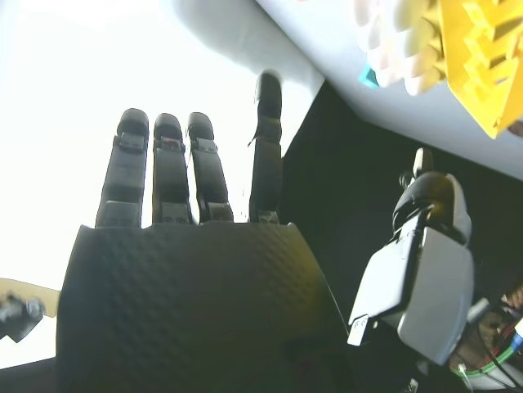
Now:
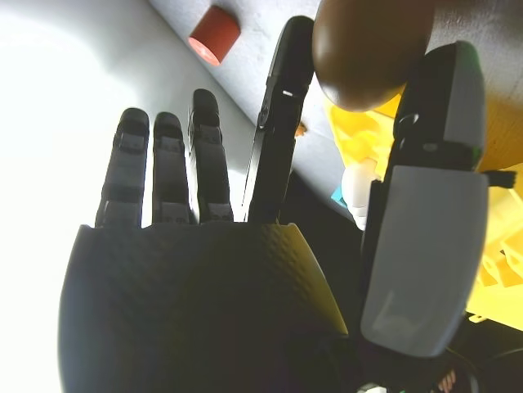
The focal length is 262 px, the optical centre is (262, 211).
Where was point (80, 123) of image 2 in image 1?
[130, 29]
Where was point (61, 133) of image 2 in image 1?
[118, 40]
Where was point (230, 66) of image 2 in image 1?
out of view
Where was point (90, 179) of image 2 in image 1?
[144, 84]
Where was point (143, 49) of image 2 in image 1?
out of view
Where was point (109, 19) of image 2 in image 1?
out of view
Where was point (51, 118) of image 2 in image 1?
[109, 25]
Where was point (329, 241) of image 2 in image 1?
[372, 156]
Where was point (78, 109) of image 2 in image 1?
[127, 15]
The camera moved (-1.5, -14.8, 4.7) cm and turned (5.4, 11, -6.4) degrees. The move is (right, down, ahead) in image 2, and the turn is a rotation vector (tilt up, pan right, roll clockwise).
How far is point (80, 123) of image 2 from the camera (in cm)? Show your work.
Same point in image 1: (130, 29)
Lens distortion: too large to triangulate
Depth by eye ≈ 29.4 cm
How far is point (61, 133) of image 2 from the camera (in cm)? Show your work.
Same point in image 1: (118, 40)
Lens distortion: too large to triangulate
Depth by eye ≈ 28.8 cm
